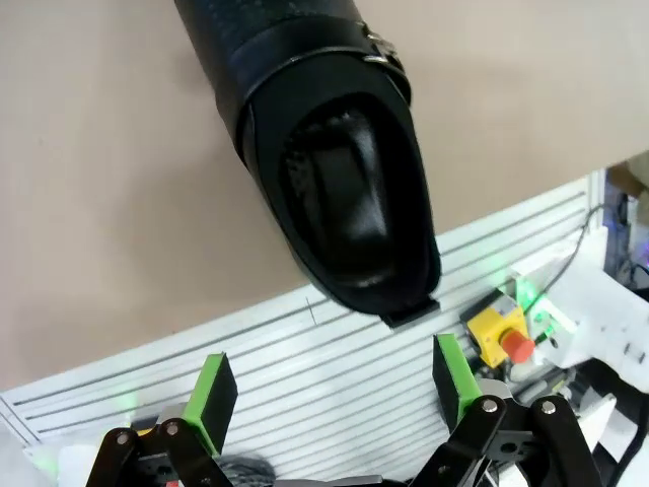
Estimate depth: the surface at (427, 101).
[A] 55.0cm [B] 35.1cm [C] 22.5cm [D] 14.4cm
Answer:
[C]
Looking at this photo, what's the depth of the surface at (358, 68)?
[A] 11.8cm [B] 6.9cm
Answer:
[A]
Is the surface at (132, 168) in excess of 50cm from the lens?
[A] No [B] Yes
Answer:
[A]
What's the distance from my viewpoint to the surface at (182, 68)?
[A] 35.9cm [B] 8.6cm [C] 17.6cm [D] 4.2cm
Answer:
[C]
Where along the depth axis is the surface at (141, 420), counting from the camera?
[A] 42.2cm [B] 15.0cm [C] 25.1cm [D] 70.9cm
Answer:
[A]
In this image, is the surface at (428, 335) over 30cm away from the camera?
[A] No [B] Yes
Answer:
[B]
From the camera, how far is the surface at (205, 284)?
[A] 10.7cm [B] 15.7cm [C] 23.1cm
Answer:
[C]
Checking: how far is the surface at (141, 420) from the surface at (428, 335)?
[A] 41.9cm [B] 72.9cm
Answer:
[A]
